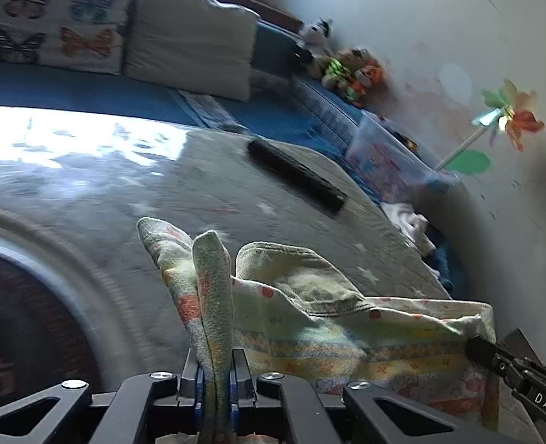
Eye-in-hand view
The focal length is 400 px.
Query: I wonder if the point at column 136, row 175 is further away from the camera than the point at column 185, row 100.
Result: no
Query: Compute the depth of the point at column 313, row 41 in camera coordinates. Measure in meters. No need to be exact.
Result: 2.1
Query: quick q: the point at column 525, row 47 farther from cam than the point at column 245, row 4?
Result: no
Query: Find the depth of the point at column 490, row 289. Measure in meters. No need to be exact.
Result: 1.5
